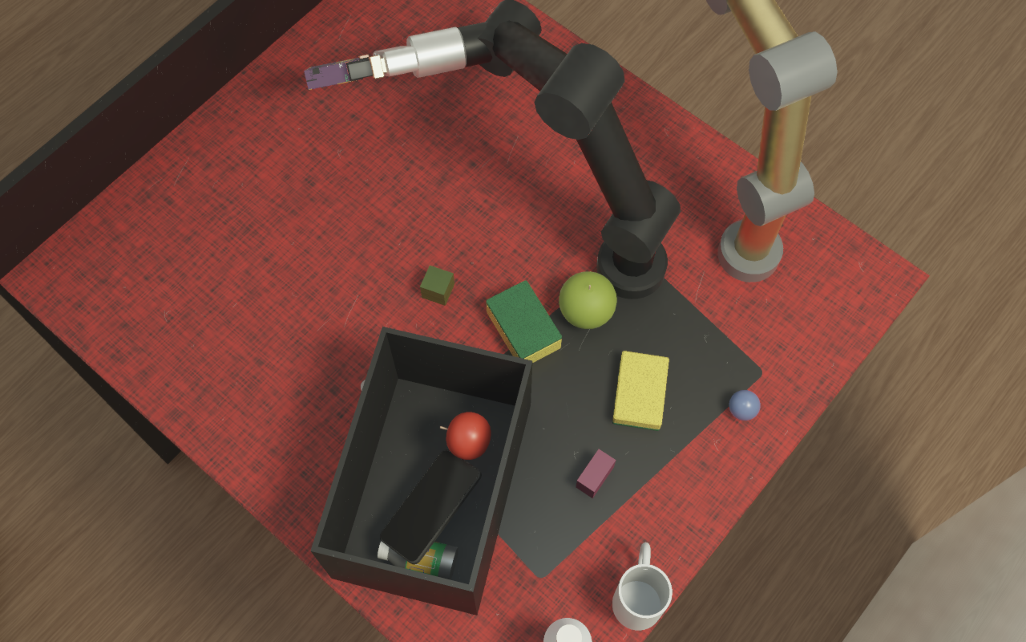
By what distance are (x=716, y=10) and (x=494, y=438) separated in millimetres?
671

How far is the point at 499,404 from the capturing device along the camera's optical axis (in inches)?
62.36

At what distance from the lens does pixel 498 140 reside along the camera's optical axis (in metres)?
1.765

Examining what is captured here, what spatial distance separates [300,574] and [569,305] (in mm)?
1135

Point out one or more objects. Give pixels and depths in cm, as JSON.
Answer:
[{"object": "cube", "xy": [437, 285], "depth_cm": 162.1}, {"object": "sponge", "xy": [640, 391], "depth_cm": 156.7}]

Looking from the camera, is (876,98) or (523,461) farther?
(876,98)

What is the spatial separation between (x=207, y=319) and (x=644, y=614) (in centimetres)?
75.0

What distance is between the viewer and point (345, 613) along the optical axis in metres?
2.373

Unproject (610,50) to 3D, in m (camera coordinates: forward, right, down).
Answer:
(2.961, 0.257, -0.715)

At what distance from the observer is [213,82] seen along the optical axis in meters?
1.779

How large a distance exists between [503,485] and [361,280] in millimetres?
423

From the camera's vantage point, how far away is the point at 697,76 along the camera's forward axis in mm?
2927

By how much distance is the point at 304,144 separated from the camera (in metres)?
1.762

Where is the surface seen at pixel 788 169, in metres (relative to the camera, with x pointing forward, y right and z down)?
(1.436, 0.353, -0.194)

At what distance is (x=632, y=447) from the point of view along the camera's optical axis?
1561mm

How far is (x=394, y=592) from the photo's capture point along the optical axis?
1.464m

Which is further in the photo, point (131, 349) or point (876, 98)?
point (876, 98)
